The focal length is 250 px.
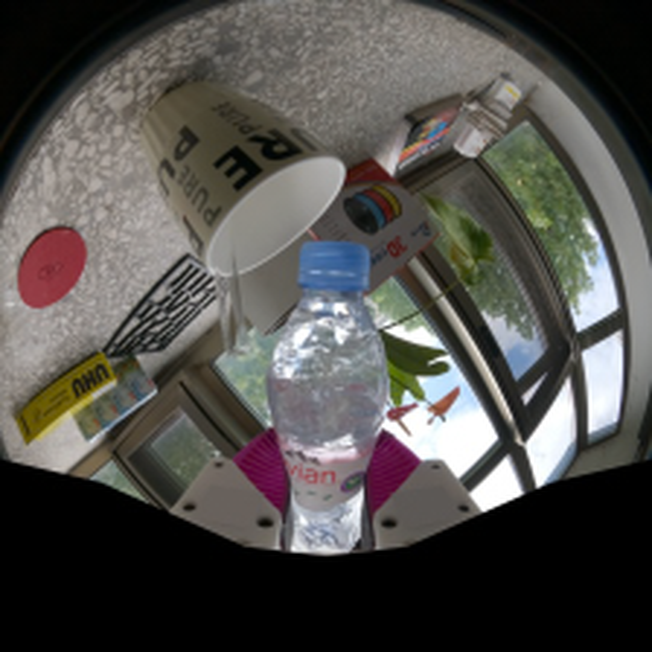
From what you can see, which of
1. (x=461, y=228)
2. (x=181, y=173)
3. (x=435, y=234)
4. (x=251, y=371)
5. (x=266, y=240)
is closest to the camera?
(x=181, y=173)

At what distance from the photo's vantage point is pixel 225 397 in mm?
729

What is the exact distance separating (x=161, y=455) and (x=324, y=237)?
0.942 metres

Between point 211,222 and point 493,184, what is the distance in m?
1.088

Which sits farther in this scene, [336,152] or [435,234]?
[435,234]

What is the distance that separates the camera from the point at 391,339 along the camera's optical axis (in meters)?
0.403

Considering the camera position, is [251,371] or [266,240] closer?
[266,240]

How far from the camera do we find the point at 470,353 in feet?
2.484

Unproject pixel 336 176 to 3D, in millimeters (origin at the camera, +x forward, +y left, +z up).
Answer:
(122, -5, 81)

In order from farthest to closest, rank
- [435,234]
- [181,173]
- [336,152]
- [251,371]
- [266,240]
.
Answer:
[251,371]
[435,234]
[336,152]
[266,240]
[181,173]

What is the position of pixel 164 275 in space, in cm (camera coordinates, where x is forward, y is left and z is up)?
(29.0, 22.0, 6.8)

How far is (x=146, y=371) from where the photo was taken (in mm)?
535

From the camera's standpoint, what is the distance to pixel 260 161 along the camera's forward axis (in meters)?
0.079

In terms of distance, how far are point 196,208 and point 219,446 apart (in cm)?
74.0

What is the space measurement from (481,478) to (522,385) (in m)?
0.455

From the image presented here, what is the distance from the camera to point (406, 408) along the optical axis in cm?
39.7

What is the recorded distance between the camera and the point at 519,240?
30.83 inches

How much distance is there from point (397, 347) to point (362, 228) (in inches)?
8.50

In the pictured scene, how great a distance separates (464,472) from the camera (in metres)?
0.826

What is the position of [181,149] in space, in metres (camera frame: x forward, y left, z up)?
(0.081, 0.067, 0.081)

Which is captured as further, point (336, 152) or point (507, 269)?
point (507, 269)

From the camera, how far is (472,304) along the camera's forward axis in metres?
0.693

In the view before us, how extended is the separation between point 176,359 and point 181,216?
731 millimetres
